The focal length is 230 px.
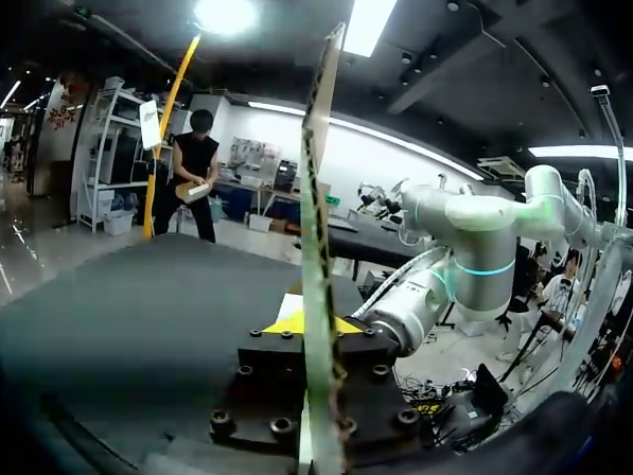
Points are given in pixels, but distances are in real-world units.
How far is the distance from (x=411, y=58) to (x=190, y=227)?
4.259m

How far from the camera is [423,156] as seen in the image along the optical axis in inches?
187.46

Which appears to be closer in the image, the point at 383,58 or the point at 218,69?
the point at 383,58

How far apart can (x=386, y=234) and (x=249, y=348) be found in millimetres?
2000

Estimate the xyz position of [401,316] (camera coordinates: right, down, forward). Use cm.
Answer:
(11.1, 10.4, 26.7)

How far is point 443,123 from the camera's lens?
13.170ft

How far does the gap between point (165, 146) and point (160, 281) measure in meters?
3.605

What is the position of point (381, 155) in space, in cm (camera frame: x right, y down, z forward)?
(147.2, -185.4, 469.2)

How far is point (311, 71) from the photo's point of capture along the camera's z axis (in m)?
3.403

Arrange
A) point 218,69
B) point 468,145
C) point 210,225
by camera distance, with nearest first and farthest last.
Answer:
1. point 210,225
2. point 218,69
3. point 468,145

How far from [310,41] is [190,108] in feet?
10.218

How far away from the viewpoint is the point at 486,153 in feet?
13.359

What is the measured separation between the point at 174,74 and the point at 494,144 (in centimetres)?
710.6

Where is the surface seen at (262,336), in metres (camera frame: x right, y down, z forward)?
(-0.022, 0.040, 0.083)

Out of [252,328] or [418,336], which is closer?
[418,336]

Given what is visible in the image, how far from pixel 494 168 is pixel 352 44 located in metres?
4.269

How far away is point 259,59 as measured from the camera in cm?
309.4

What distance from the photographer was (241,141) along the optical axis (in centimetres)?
451.0

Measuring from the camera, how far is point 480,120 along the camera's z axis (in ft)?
10.181

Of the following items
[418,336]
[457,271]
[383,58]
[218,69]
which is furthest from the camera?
[218,69]

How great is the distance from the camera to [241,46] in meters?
2.599

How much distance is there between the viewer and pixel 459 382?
109.9cm

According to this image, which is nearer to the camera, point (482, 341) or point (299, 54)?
point (482, 341)
